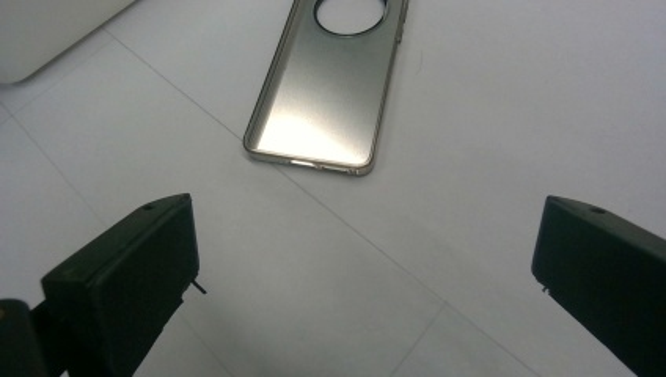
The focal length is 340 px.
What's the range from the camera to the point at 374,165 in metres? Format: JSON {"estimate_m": 0.196}
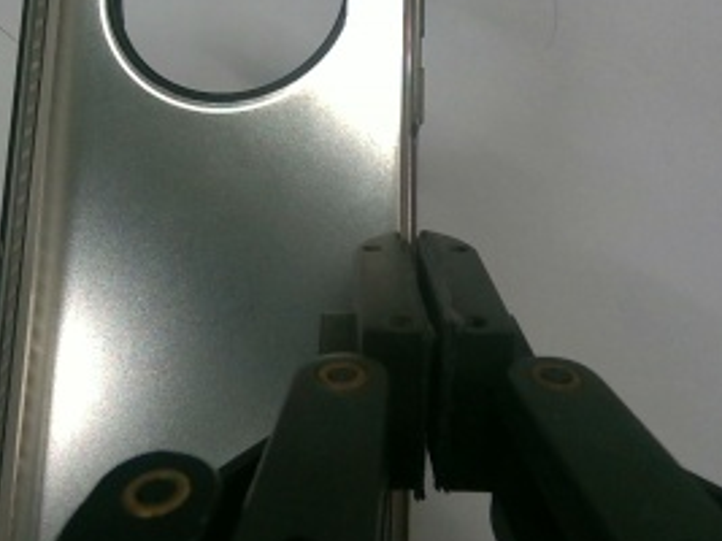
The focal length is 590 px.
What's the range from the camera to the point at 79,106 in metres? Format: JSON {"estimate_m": 0.099}
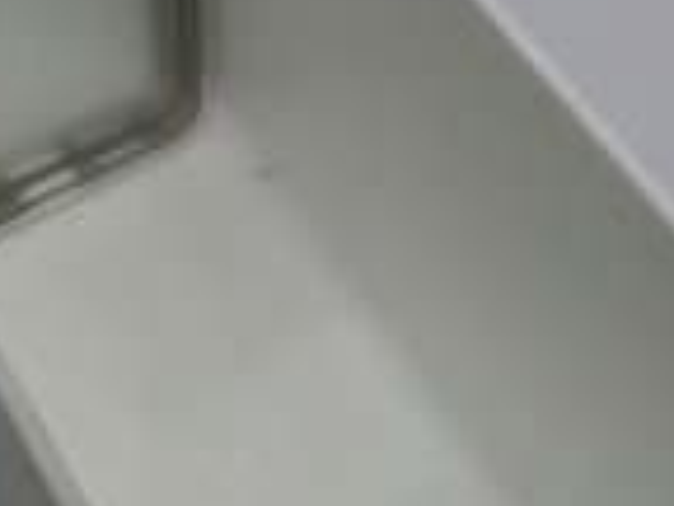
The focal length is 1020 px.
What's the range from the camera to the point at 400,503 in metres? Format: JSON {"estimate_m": 0.214}
